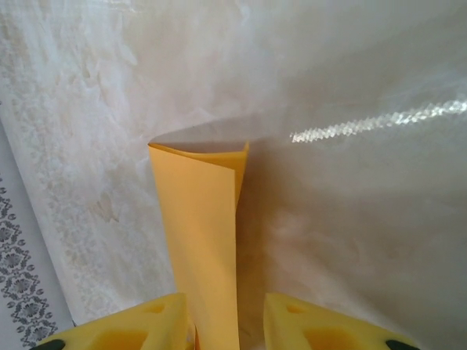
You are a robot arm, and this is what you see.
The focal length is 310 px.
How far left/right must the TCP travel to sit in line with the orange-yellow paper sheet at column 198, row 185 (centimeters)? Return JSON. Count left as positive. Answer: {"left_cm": 1.2}
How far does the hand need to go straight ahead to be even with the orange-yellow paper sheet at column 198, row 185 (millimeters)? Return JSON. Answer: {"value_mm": 54}
